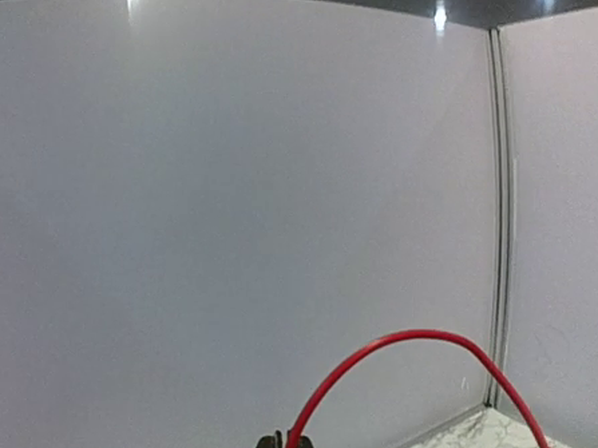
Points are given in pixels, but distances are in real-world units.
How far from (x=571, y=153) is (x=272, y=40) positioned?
0.657m

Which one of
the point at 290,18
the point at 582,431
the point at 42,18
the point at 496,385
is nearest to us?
the point at 42,18

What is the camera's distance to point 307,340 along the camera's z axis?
80.7 centimetres

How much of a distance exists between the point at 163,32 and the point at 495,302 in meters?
0.948

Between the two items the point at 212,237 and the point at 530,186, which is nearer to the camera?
the point at 212,237

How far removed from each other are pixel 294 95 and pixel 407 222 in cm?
33.9

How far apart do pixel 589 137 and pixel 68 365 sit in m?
1.054

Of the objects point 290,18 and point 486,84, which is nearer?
point 290,18

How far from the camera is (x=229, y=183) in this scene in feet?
2.346

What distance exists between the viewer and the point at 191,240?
27.42 inches

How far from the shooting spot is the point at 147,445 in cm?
68.8

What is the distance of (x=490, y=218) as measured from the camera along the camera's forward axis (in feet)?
3.297

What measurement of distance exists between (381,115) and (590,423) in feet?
2.735

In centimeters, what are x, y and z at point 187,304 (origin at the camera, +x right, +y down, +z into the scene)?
(-17.7, 12.9, 70.2)

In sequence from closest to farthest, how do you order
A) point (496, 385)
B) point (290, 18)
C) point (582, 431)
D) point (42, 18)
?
1. point (42, 18)
2. point (290, 18)
3. point (582, 431)
4. point (496, 385)

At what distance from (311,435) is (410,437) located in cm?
28.2

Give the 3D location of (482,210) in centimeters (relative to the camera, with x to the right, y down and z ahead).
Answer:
(42.4, -3.0, 98.9)

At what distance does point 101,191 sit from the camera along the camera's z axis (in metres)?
0.626

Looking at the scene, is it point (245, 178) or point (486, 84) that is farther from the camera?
point (486, 84)

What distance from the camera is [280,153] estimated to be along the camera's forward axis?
2.456 ft

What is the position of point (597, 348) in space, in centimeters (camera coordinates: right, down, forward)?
(64.9, 26.9, 81.2)

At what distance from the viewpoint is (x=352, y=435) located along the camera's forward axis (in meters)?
0.884

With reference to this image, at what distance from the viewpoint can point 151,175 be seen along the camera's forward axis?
0.657 meters
